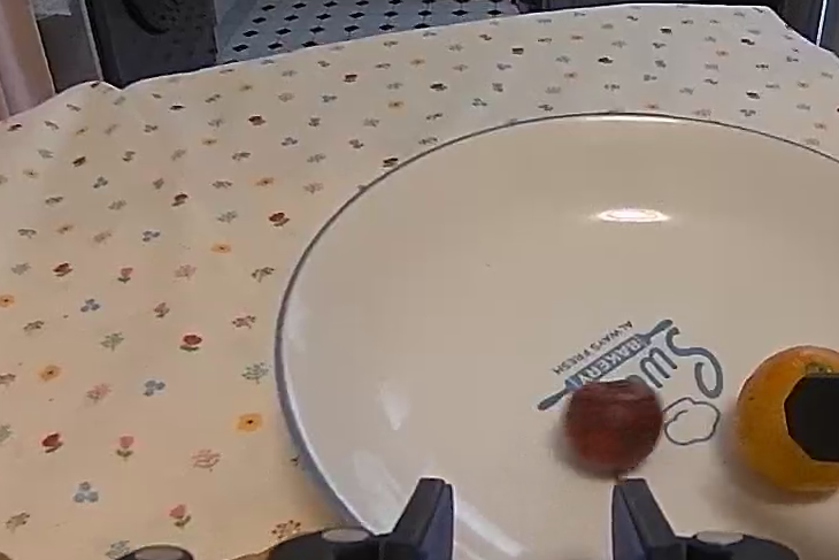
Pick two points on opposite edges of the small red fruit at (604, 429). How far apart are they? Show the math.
Physical span ≈ 2.6 cm
Edge pixels: (562, 433), (663, 424)
Span in the image = sqrt((663 - 562)^2 + (433 - 424)^2) = 101 px
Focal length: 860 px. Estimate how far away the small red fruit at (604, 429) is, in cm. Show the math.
Distance from the camera = focal length * physical span / span in the image = 860 * 2.6 / 101 = 22.1 cm
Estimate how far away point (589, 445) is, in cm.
21.5
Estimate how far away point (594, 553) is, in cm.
20.3
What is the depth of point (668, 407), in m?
0.241
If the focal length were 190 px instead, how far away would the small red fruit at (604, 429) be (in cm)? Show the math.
Distance from the camera = focal length * physical span / span in the image = 190 * 2.6 / 101 = 4.9 cm
